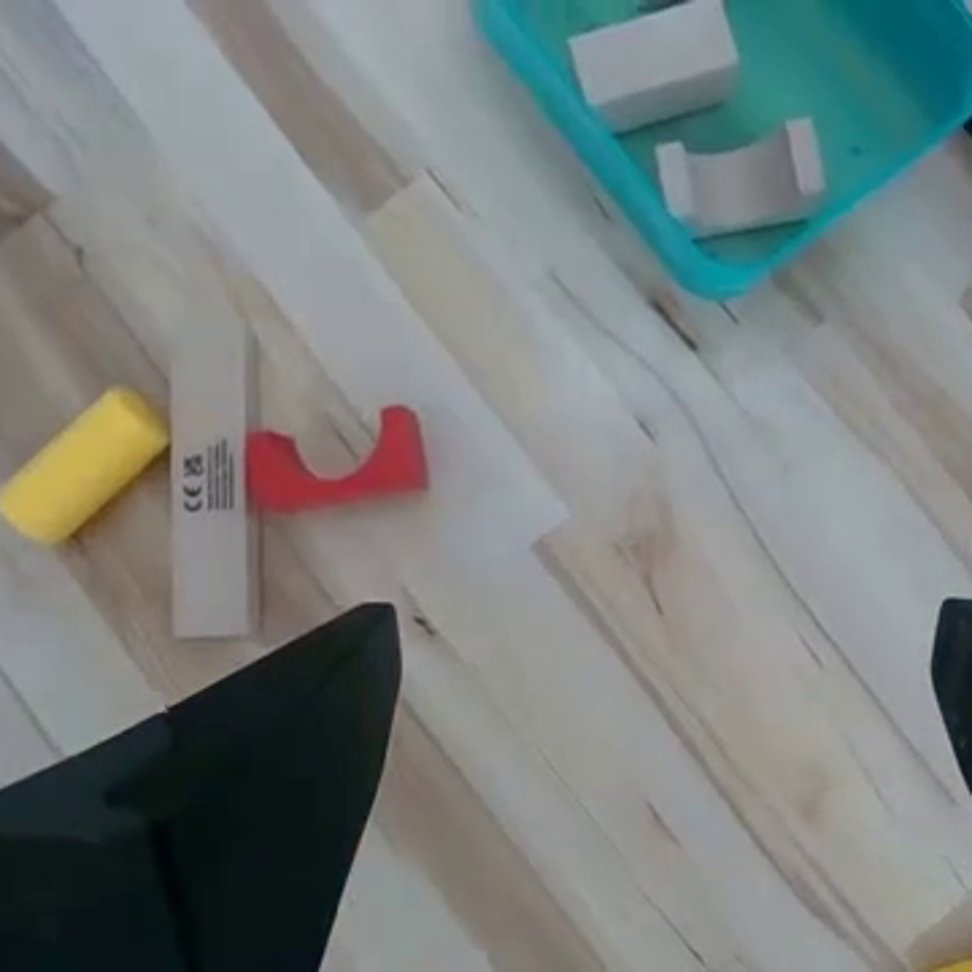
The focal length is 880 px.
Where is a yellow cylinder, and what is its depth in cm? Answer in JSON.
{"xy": [82, 465], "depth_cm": 33.2}
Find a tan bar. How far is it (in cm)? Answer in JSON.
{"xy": [211, 487], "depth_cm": 34.2}
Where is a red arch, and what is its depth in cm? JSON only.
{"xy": [338, 490], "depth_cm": 32.9}
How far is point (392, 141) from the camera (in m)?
0.368
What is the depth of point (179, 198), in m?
0.366
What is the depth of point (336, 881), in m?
0.089
